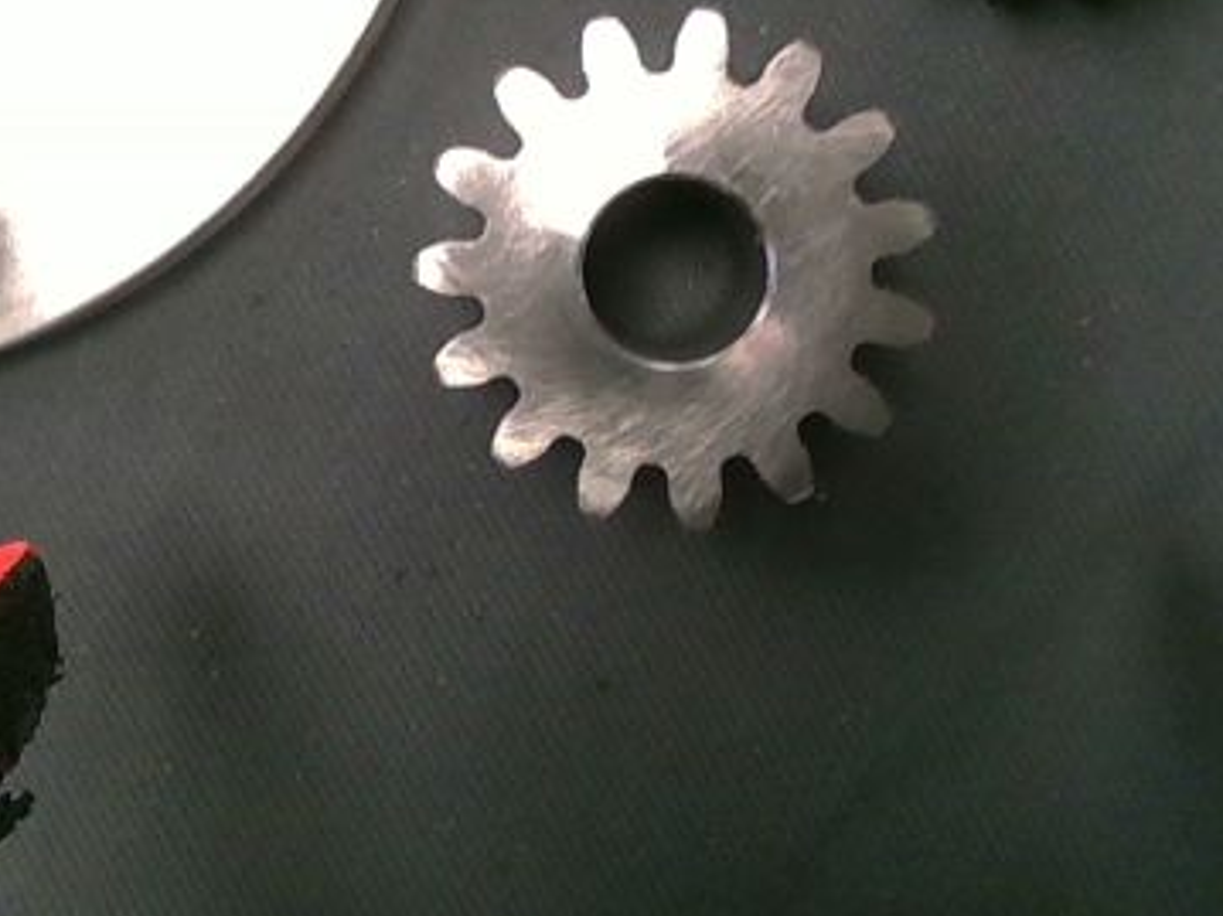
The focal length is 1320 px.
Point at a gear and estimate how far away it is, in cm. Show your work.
Location: (645, 127)
Endpoints: (493, 452), (816, 130)
Apparent size = √((816 - 493)² + (452 - 130)²) = 456 px
True size ≈ 3.7 cm
Distance = focal length · true size / apparent size = 1320 · 3.7 / 456 = 10.7 cm
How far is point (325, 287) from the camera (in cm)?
12.9
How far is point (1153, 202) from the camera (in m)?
0.13
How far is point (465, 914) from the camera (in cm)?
13.1
